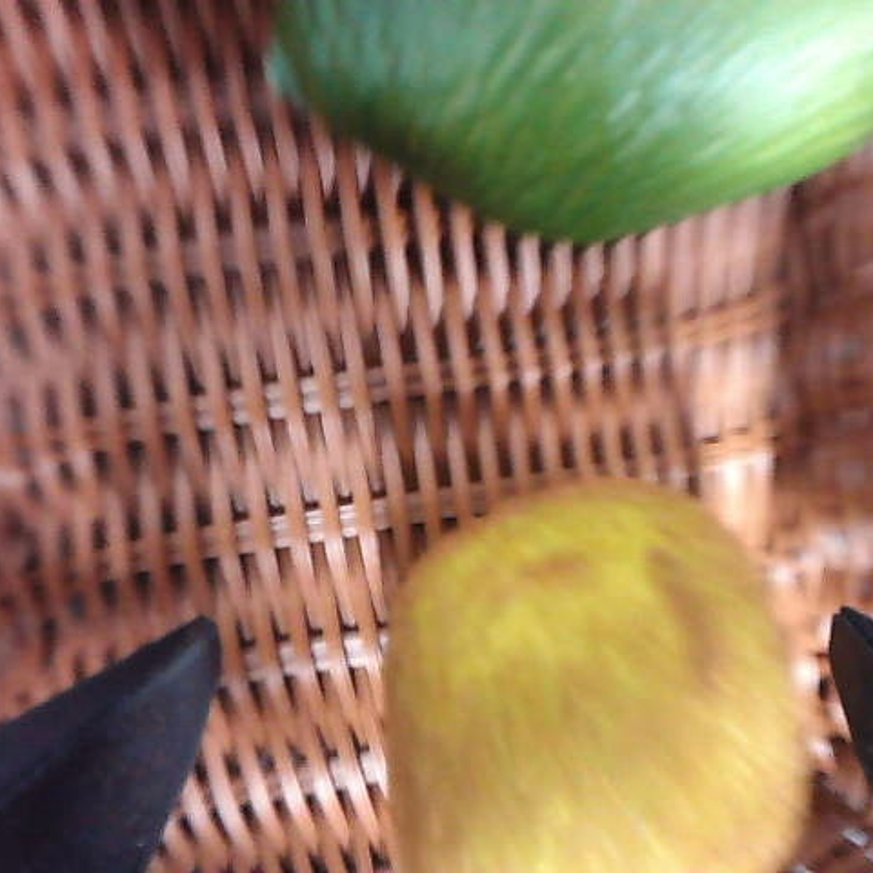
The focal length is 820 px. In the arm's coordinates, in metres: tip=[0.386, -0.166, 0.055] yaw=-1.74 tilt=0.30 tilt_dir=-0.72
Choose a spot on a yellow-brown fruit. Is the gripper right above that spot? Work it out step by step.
Yellow-brown fruit: pixel (599, 702)
Spot straight below the gripper: (535, 635)
Offset right in the picture ≈ 0.002 m
Offset up in the picture ≈ 0.002 m
Picture right, in the arm's axes = (cos(yaw), sin(yaw)) = (cos(-1.74), sin(-1.74)) = (-0.168, -0.986)
Picture up, in the arm's axes = (-sin(yaw), cos(yaw)) = (0.986, -0.168)
Move = offset right * picture right + offset up * picture up = 0.002 * (-0.168, -0.986) + 0.002 * (0.986, -0.168) = (0.002, -0.002) m
Goal = tip + move = (0.386, -0.166) + (0.002, -0.002) = (0.388, -0.168) m
Distance to move = sqrt(0.002^2 + (-0.002)^2) = 0.003 m
Lined up (within 0.02 m)? 0.003 < 0.02, so yes
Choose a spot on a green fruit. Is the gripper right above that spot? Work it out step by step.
Green fruit: pixel (613, 100)
Spot straight below the gripper: (535, 635)
Offset right in the picture ≈ 0.004 m
Offset up in the picture ≈ 0.069 m
Picture right, in the arm's axes = (cos(yaw), sin(yaw)) = (cos(-1.74), sin(-1.74)) = (-0.168, -0.986)
Picture up, in the arm's axes = (-sin(yaw), cos(yaw)) = (0.986, -0.168)
Move = offset right * picture right + offset up * picture up = 0.004 * (-0.168, -0.986) + 0.069 * (0.986, -0.168) = (0.067, -0.016) m
Goal = tip + move = (0.386, -0.166) + (0.067, -0.016) = (0.453, -0.182) m
Distance to move = sqrt(0.067^2 + (-0.016)^2) = 0.069 m
Lined up (within 0.02 m)? 0.069 >= 0.02, so no
